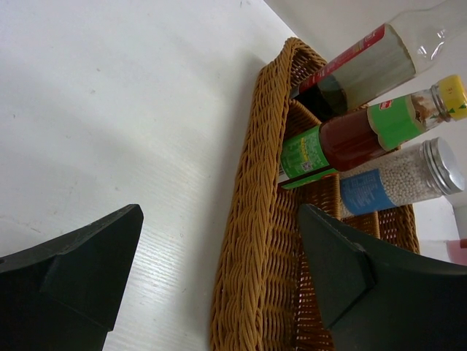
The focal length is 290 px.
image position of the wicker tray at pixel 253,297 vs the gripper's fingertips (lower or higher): lower
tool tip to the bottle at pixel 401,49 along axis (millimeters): 185
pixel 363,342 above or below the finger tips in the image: below
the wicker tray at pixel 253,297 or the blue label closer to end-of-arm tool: wicker tray
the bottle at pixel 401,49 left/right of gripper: right
